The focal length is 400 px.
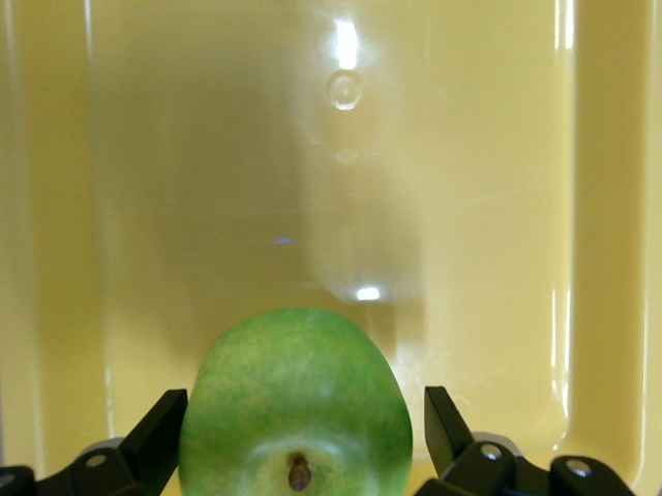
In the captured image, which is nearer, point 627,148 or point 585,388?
point 627,148

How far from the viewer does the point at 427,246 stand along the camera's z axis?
0.183 meters

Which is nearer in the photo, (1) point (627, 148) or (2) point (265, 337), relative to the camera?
(2) point (265, 337)

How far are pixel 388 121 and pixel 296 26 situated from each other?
57mm

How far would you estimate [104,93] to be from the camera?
6.53 inches

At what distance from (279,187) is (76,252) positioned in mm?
84

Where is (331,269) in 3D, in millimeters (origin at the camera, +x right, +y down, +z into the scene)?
(-1, 9, 179)

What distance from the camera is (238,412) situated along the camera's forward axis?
11.3 centimetres

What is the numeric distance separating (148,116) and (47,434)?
12.7cm

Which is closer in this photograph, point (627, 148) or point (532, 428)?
point (627, 148)

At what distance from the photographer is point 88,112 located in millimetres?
164

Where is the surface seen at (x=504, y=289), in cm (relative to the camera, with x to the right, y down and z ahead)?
(8.0, 1.9, 18.8)

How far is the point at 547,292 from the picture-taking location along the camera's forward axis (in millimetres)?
190

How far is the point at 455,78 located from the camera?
0.180m

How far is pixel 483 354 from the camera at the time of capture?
7.43 inches

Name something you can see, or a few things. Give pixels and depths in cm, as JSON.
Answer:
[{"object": "tray floor", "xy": [465, 206], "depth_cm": 18.4}, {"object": "apple", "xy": [295, 407], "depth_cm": 11.3}]

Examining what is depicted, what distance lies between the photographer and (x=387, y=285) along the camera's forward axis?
18.2 centimetres

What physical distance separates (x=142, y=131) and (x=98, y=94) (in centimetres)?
2.3
